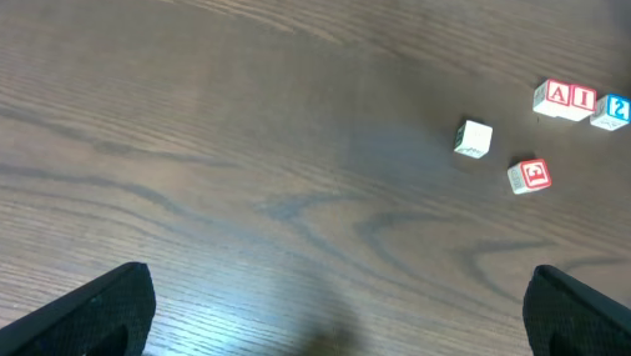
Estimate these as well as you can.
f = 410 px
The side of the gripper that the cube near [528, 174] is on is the right.
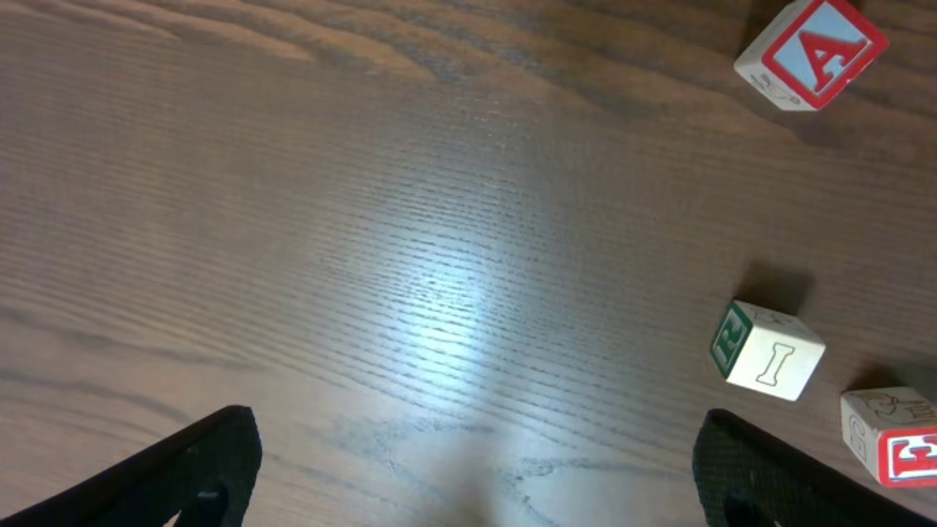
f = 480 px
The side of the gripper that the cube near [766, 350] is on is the right.
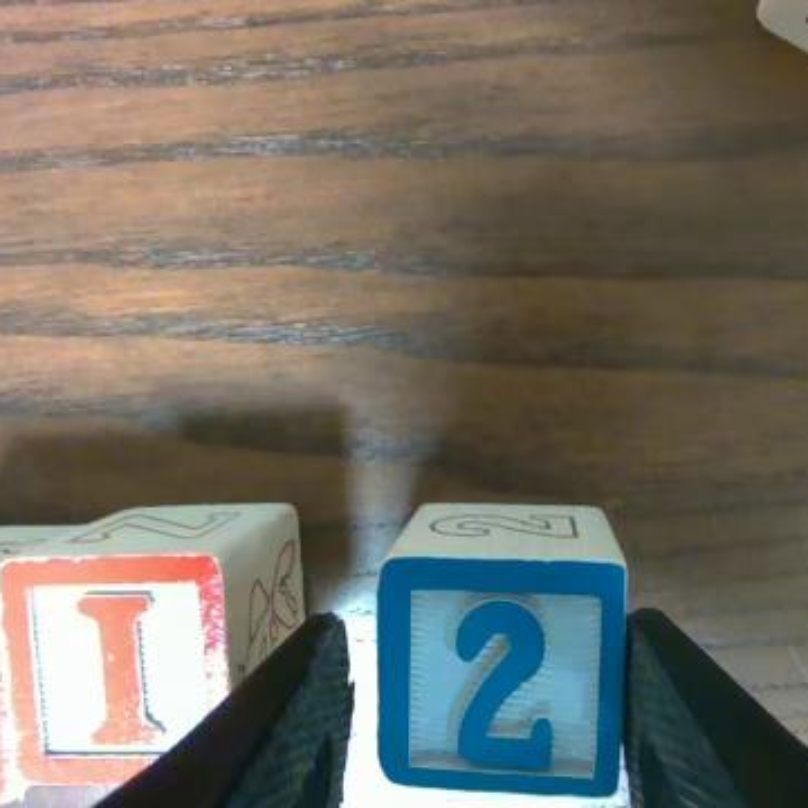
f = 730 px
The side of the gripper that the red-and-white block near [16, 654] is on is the left.
